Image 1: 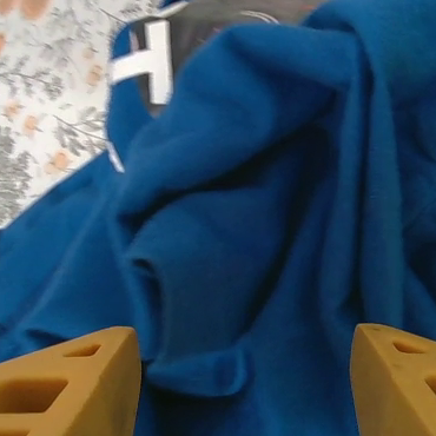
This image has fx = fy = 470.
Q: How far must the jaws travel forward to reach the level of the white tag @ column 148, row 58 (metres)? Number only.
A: 0.094
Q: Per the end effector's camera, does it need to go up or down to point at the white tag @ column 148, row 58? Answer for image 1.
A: up
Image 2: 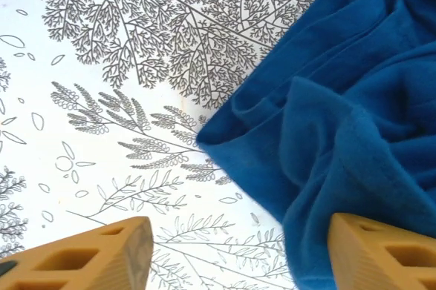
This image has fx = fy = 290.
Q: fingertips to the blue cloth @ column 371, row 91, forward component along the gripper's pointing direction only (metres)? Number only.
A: 0.044
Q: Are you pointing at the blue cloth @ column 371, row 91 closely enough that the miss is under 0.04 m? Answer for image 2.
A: no
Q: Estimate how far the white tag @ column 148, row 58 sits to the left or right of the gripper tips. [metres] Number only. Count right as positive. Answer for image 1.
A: -0.033
